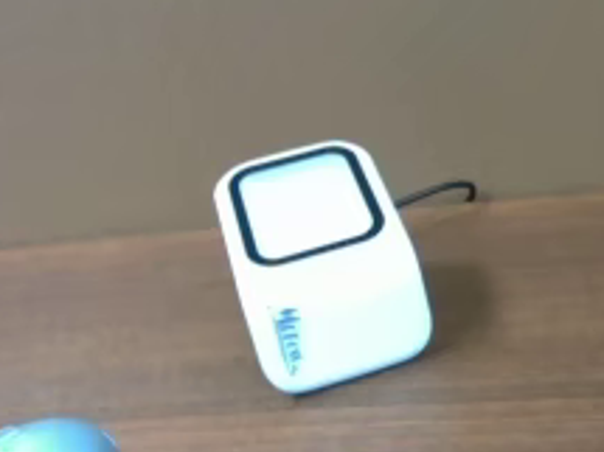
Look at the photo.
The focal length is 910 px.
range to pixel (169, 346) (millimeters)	553
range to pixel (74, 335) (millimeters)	596
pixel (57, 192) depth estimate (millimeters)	728
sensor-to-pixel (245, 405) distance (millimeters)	474
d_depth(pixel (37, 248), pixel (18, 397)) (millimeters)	205
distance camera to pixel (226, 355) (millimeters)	526
